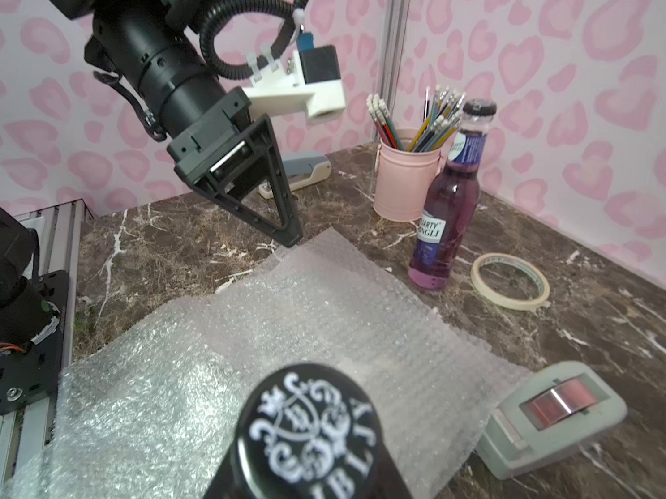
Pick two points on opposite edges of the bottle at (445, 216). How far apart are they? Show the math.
Physical size ≈ 21.2 cm
Opposite edges: (420, 287), (488, 100)
Size in the image = √((488 − 420)² + (287 − 100)²) = 199 px
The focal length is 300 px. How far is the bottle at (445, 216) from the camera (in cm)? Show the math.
Depth = focal length × physical size / size in the image = 300 × 21.2 / 199 = 32.0 cm
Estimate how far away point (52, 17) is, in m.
0.46
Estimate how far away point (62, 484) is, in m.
0.27
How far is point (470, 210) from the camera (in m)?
0.33
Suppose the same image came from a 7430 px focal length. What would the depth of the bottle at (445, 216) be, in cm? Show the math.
Depth = focal length × physical size / size in the image = 7430 × 21.2 / 199 = 791.5 cm
